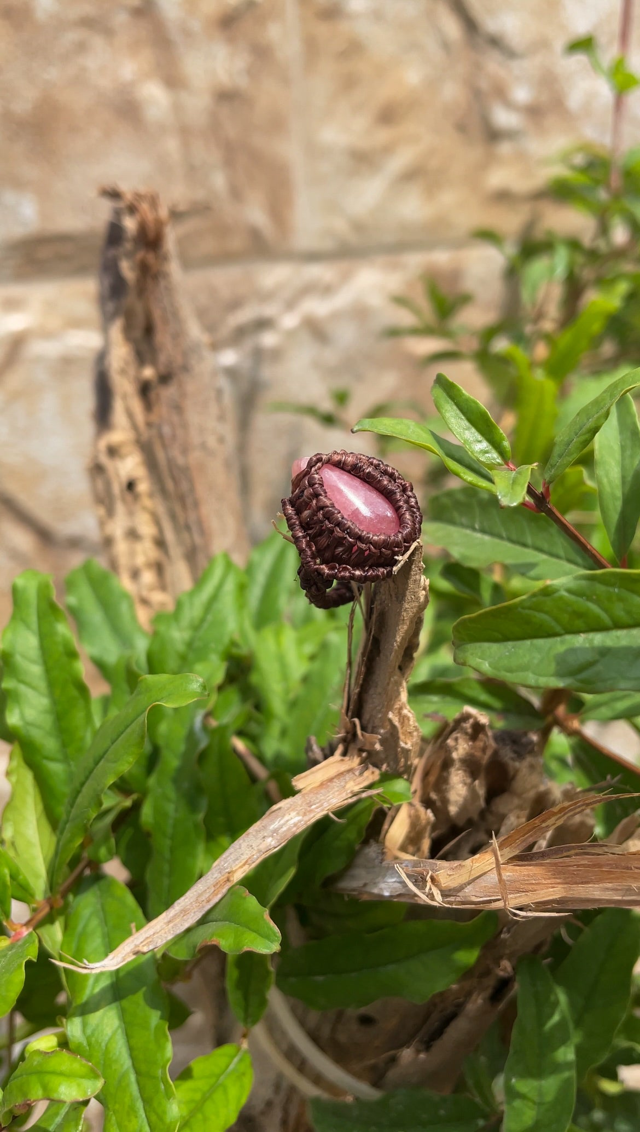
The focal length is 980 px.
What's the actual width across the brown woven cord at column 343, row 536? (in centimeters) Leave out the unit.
2.4
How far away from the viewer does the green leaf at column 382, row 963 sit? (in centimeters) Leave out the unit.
21.7
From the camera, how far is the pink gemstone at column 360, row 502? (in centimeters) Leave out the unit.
17.6
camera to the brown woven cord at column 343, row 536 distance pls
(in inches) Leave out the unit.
6.8
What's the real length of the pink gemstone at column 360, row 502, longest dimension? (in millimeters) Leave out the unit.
22
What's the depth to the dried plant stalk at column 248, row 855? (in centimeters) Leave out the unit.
18.8
